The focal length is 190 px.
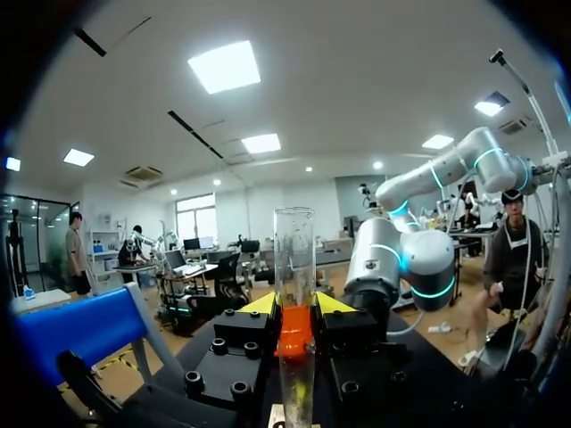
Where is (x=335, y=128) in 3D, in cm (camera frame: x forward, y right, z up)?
(284.8, 68.7, 158.7)

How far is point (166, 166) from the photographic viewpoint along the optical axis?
306.6 cm

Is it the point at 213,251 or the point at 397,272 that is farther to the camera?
the point at 213,251

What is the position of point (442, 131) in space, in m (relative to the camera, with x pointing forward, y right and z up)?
(2.564, 2.906, 1.818)

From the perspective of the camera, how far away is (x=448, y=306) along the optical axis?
5.029 feet

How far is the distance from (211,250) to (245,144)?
3.592m

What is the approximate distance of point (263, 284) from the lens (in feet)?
12.132

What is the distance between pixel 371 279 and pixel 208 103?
2409 millimetres

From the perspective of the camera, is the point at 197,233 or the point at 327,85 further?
the point at 197,233

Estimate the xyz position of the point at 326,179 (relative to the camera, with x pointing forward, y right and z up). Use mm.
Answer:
(5375, 934, 1274)

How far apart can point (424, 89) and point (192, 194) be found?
243.29 inches

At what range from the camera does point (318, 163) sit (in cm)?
421.0

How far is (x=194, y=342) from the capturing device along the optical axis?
0.449 m

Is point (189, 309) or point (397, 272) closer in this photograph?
point (397, 272)

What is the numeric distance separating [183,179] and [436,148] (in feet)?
19.992

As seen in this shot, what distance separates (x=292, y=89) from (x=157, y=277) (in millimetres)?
2559

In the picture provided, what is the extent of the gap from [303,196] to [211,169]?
104.39 inches

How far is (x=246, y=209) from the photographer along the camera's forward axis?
5.306 metres

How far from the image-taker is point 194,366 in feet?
1.080

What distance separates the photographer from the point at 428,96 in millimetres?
1666

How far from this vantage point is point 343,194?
5.339 meters

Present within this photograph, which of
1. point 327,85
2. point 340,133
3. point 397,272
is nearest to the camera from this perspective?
point 397,272

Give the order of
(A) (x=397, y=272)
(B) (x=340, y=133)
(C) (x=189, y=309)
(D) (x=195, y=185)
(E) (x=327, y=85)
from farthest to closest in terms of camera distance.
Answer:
(D) (x=195, y=185) > (B) (x=340, y=133) > (C) (x=189, y=309) > (E) (x=327, y=85) > (A) (x=397, y=272)
